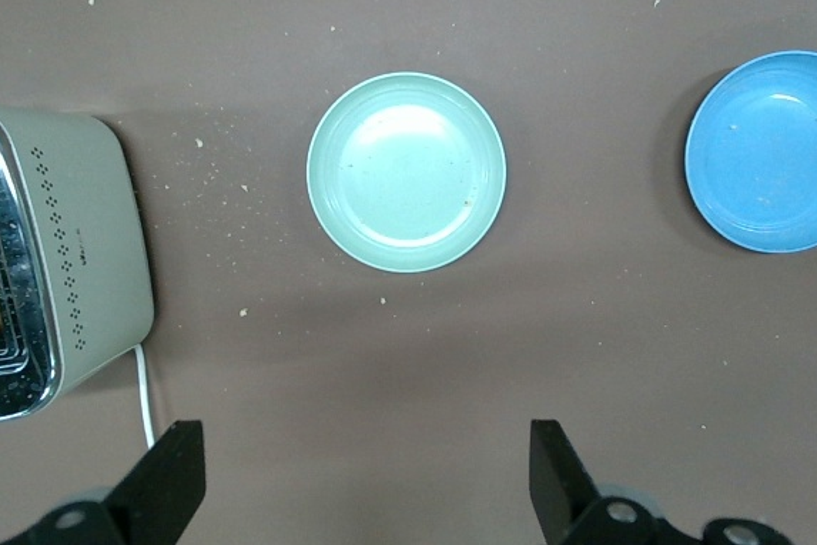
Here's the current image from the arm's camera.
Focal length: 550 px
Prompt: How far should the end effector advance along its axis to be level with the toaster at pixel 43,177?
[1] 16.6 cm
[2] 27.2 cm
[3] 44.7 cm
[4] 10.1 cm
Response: 2

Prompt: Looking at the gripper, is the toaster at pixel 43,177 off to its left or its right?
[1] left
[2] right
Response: 1

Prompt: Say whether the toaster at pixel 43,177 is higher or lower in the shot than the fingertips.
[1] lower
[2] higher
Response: 2

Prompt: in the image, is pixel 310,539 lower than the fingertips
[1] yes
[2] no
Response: 1

